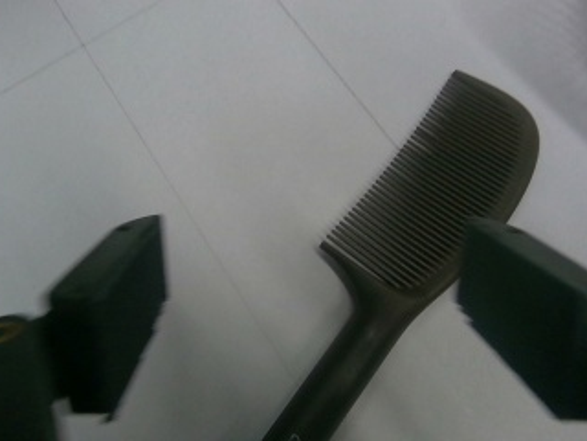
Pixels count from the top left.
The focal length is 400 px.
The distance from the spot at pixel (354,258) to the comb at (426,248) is 2.9 cm.
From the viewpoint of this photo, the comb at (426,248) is 16.2 cm away.
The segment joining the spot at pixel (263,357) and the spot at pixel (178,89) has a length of 12.6 cm.
